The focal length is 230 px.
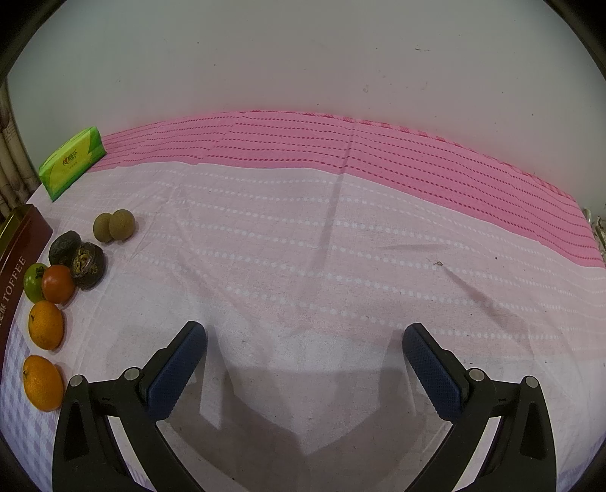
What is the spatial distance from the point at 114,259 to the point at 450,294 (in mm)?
238

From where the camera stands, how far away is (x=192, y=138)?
251mm

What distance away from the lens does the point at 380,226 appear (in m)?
0.15

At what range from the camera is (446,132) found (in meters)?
0.25

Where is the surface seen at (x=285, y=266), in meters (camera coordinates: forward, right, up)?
(0.135, -0.011, -0.005)

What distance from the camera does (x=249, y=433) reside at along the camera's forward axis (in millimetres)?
81

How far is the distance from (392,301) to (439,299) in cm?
3.1

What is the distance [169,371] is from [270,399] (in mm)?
48

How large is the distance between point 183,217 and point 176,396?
13.5 cm

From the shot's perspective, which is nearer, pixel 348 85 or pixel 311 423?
pixel 311 423

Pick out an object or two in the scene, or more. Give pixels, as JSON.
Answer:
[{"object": "green fruit", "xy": [34, 282]}]

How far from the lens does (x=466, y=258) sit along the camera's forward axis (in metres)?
0.14

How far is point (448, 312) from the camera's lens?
114 millimetres

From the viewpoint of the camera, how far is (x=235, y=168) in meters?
0.20

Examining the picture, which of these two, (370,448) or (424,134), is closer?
(370,448)

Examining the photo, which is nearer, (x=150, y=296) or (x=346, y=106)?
(x=150, y=296)

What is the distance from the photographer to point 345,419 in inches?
3.36

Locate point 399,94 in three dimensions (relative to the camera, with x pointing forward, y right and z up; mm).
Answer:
(230, 123, 209)
